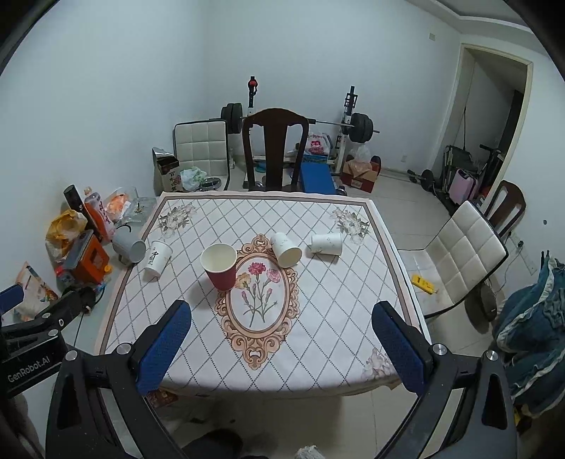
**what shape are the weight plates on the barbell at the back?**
Round discs

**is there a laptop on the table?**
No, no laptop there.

**Depth to the red paper cup at (219, 266), please.**
~1.6 feet

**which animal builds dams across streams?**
Beavers build dams across streams.

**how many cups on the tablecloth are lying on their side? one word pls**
Three

